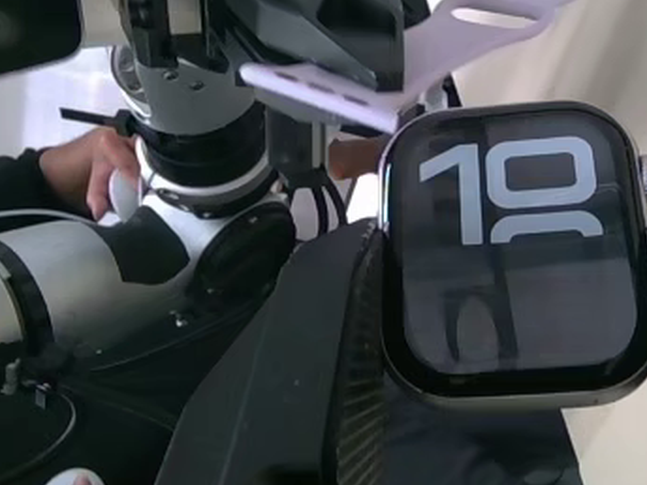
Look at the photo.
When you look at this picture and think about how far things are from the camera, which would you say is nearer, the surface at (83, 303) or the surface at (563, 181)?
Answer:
the surface at (563, 181)
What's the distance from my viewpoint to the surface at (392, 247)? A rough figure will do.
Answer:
4 inches
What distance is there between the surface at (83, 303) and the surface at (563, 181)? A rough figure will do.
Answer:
11 inches
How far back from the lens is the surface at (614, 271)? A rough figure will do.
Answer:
3 inches
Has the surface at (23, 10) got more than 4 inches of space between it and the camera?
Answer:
yes
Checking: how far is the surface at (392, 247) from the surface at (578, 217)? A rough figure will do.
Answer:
1 inch
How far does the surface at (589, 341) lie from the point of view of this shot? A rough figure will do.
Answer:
3 inches
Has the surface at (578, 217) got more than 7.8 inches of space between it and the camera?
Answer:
no
